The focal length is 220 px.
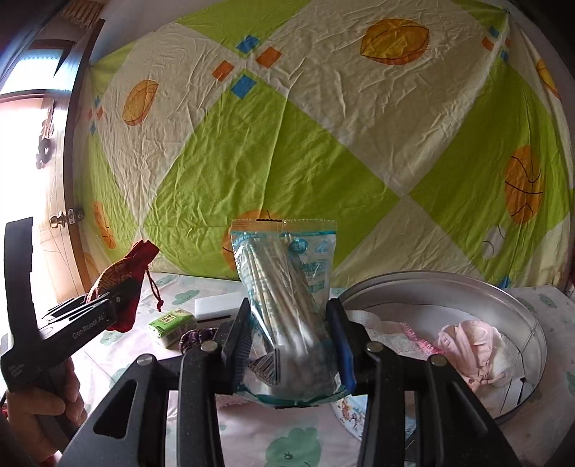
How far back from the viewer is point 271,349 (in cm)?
9.4

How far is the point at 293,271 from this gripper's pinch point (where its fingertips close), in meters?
0.027

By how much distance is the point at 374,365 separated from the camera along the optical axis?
0.070 metres

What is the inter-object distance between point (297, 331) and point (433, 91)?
0.404 m

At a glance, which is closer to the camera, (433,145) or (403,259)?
(433,145)

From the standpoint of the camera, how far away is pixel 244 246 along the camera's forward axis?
0.433 ft

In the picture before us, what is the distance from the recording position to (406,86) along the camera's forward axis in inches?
9.73

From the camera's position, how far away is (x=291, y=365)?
8.5 centimetres

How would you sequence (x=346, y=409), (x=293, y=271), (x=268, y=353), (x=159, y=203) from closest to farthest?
1. (x=268, y=353)
2. (x=293, y=271)
3. (x=346, y=409)
4. (x=159, y=203)

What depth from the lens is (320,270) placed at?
0.407 ft

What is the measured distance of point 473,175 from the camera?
0.279m

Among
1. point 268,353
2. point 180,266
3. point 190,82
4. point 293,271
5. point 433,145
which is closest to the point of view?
point 268,353

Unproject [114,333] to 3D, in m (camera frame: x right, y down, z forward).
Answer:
(-0.299, 0.147, 0.266)

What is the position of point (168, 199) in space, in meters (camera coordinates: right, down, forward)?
(-0.256, -0.101, 0.408)

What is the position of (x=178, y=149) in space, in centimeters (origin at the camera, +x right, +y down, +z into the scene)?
(-22.2, -19.6, 36.8)

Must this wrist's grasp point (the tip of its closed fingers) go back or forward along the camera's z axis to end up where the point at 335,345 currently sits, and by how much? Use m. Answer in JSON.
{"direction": "back", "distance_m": 0.037}

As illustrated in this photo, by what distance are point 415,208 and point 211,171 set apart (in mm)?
362

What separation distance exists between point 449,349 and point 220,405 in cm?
25.0

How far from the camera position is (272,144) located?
328 mm

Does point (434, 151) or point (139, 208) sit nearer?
point (434, 151)

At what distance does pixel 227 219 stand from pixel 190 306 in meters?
0.177

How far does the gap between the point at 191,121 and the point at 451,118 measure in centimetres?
46.8

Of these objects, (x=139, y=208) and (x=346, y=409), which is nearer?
(x=346, y=409)

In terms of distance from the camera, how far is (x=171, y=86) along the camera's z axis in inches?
12.94

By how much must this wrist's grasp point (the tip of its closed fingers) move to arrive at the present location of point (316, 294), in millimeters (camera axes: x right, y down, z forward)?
(13, -12, -14)

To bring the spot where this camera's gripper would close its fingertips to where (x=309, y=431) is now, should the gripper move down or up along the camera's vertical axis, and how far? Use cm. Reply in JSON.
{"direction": "down", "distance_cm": 12.8}

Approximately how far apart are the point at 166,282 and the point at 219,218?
238mm
